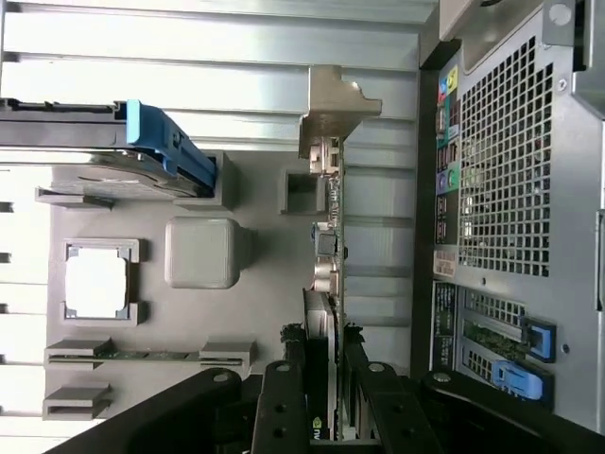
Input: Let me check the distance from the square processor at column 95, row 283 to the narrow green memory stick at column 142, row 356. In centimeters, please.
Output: roughly 6.4 centimeters
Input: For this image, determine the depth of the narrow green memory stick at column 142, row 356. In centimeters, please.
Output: roughly 27.5 centimeters
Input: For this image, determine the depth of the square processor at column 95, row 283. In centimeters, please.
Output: roughly 27.2 centimeters
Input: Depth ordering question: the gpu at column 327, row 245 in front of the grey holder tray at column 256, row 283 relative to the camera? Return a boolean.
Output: true
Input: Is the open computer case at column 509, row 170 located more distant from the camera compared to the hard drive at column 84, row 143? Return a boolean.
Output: true
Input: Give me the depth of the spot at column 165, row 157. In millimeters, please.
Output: roughly 154 millimeters
